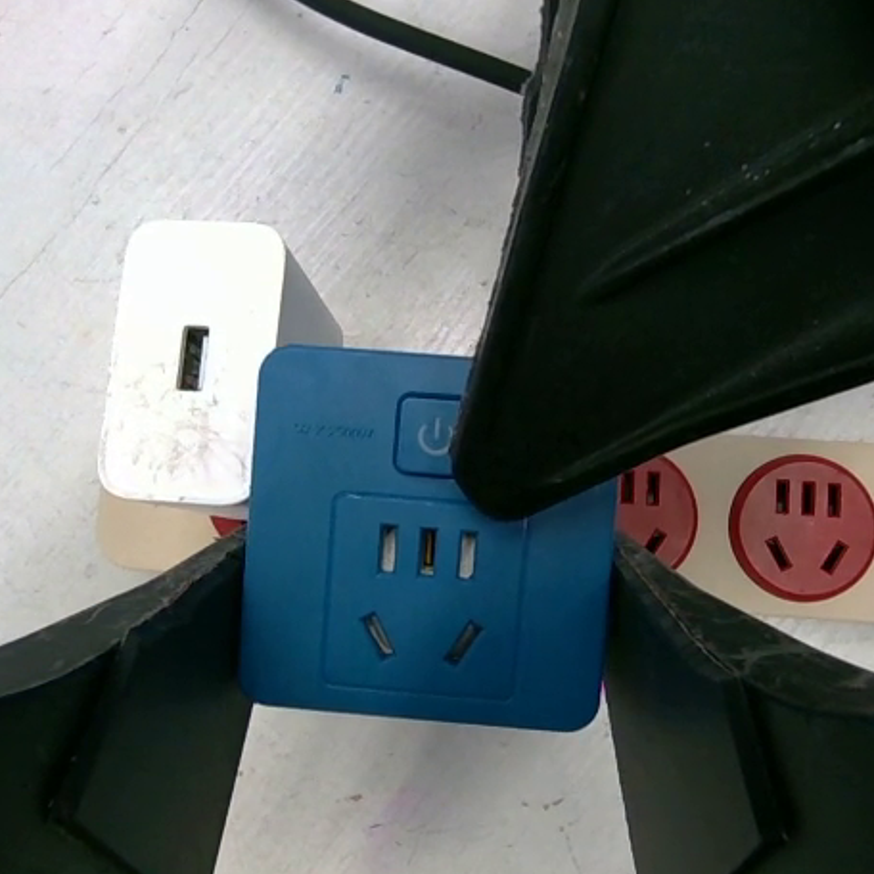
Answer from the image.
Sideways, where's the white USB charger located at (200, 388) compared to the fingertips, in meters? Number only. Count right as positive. -0.043
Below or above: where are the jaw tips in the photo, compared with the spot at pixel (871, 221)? below
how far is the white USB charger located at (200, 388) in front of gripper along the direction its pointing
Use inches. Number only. 0.7
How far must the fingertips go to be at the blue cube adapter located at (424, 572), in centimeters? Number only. 2.9
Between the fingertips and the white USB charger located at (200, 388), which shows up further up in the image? the white USB charger located at (200, 388)
